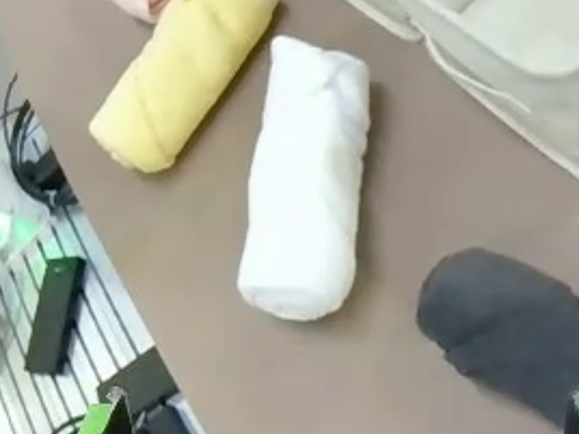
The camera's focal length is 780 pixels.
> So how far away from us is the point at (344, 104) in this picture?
roughly 23.0 in
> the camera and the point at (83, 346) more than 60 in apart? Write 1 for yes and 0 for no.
0
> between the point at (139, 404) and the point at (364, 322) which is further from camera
the point at (139, 404)
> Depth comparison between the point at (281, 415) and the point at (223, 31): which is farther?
the point at (223, 31)
